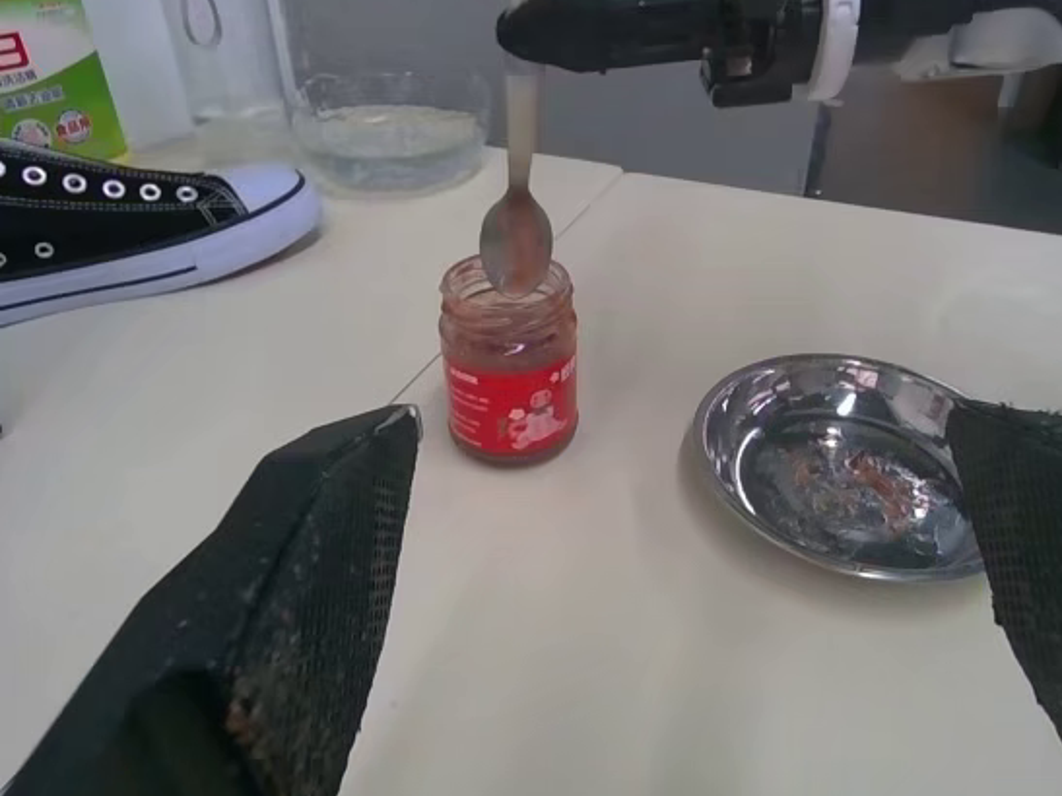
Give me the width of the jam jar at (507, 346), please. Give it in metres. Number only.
0.053

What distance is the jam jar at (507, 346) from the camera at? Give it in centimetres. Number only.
29.4

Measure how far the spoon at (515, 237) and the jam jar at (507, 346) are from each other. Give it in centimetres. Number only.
4.1

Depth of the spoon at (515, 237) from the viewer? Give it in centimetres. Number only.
28.4

